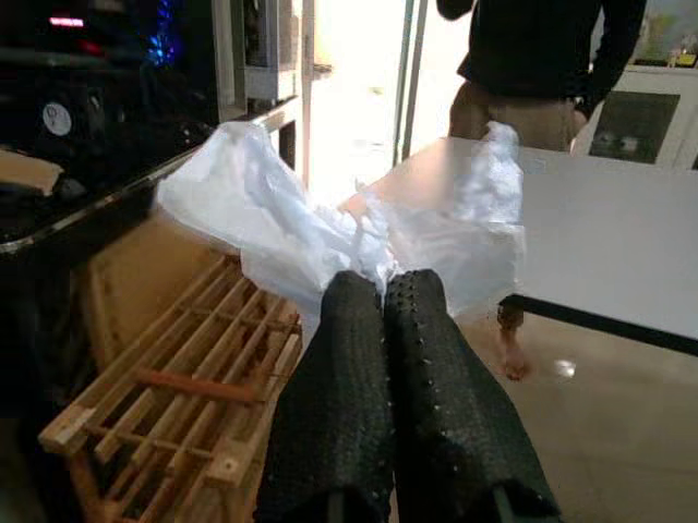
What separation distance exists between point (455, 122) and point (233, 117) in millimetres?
531

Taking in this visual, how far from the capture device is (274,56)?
1.242 m

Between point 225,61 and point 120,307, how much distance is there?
0.551m

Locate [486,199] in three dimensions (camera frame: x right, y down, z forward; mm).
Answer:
(41, -16, 126)

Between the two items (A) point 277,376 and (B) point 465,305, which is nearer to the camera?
(B) point 465,305

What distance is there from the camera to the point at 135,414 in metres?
0.530

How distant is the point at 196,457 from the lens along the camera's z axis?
0.484 m

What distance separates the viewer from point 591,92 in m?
0.959

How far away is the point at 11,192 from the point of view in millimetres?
539

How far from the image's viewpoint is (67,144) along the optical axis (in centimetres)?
69.9

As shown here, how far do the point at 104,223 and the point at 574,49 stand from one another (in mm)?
977

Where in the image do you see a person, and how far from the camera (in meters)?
(544,61), 0.945 meters

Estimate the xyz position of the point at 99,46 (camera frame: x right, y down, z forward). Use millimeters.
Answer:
(-548, -469, 969)

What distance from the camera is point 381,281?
0.347 feet

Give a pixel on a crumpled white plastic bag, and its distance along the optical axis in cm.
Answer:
(317, 234), 11.2 cm

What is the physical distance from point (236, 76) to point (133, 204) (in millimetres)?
472

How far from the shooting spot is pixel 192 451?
0.486 metres

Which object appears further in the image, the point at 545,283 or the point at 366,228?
the point at 545,283

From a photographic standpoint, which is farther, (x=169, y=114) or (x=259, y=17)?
(x=259, y=17)
